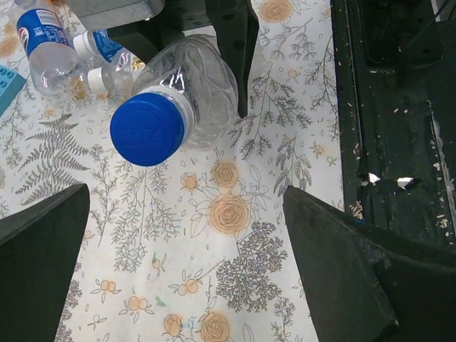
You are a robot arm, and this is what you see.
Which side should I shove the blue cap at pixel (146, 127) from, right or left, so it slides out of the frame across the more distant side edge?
left

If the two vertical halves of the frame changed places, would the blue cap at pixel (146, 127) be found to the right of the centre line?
yes

